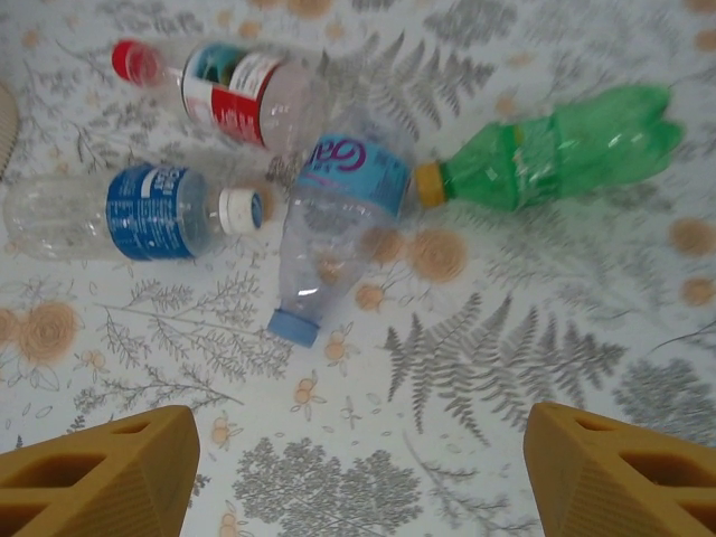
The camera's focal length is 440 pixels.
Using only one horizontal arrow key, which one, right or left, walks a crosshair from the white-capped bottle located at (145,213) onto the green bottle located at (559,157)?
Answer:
right
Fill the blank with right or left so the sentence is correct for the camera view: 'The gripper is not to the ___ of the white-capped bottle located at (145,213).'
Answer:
left
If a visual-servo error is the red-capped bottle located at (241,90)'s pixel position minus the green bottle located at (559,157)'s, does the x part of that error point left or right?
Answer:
left
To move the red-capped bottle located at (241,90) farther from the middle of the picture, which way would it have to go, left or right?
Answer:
left
